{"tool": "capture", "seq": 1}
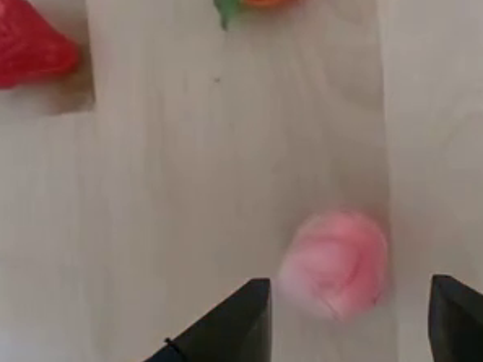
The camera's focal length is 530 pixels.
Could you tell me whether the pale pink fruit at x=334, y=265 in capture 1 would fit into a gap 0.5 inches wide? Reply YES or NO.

NO

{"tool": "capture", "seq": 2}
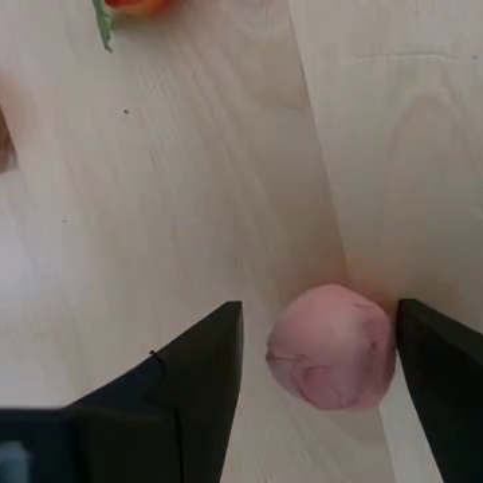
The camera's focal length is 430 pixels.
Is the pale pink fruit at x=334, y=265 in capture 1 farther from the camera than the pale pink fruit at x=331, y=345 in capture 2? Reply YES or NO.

YES

